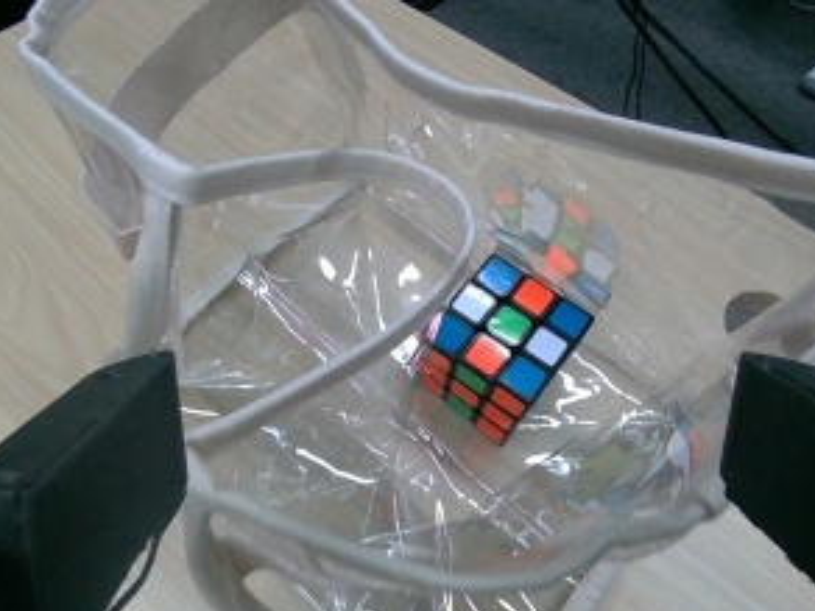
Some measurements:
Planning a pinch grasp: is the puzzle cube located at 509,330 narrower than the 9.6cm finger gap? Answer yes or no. Yes
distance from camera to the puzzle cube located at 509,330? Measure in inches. 10.6in
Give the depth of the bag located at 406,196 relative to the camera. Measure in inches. 15.0in
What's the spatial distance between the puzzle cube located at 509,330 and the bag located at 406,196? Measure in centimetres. 14.8cm
